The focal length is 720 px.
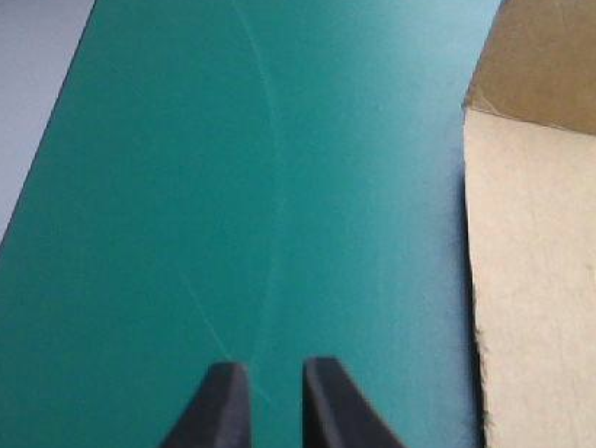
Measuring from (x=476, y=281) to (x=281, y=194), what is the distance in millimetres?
137

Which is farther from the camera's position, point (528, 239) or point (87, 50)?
point (87, 50)

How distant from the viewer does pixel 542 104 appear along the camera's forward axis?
0.456 m

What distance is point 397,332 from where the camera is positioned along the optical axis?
1.317 feet

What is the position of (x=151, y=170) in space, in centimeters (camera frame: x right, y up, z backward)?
(-10.1, 3.7, -49.1)

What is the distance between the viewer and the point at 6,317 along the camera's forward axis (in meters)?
0.436

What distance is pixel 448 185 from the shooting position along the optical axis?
17.91 inches

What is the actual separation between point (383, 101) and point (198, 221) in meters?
0.155

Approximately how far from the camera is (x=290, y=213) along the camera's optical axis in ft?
1.496

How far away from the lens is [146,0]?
0.604 metres

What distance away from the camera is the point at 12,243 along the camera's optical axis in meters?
0.469

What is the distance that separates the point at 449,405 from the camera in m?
0.375

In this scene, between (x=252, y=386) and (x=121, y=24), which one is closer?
(x=252, y=386)

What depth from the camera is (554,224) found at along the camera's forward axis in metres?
0.418

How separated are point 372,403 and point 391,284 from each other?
0.072 meters

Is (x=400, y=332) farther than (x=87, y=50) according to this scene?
No

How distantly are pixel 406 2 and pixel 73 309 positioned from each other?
1.108ft

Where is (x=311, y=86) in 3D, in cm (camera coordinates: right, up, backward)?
(1.0, 9.9, -52.0)

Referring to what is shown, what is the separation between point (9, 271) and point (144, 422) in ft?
0.476

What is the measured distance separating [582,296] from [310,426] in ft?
1.073

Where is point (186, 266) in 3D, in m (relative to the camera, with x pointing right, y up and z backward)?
(-0.069, -0.027, -0.442)
